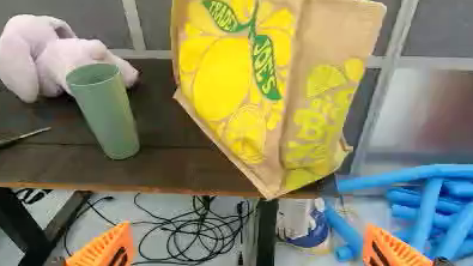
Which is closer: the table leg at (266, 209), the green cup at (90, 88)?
The green cup
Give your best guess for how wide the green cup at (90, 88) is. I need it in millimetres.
About 76 mm
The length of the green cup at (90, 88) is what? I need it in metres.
About 0.179 m
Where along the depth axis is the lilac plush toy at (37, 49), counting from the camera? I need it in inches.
About 25.8 in
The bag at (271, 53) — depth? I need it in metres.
About 0.463 m
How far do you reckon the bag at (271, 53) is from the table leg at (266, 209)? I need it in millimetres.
About 459 mm
